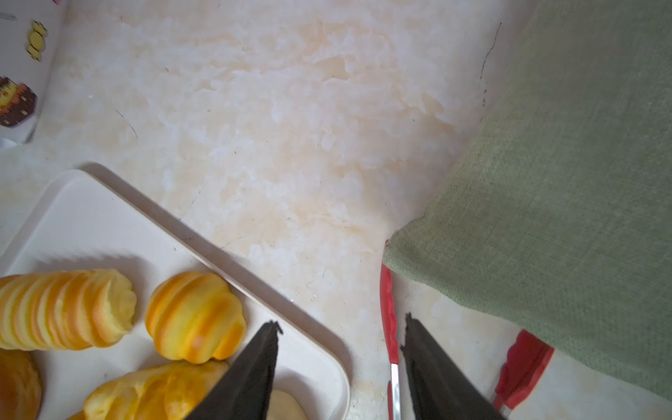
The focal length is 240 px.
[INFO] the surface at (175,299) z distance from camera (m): 0.197
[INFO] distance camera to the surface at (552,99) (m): 0.140
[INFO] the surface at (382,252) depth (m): 0.230
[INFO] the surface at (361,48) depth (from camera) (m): 0.263
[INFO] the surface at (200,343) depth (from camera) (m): 0.192
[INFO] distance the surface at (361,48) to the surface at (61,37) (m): 0.386
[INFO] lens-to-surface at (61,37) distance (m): 0.302
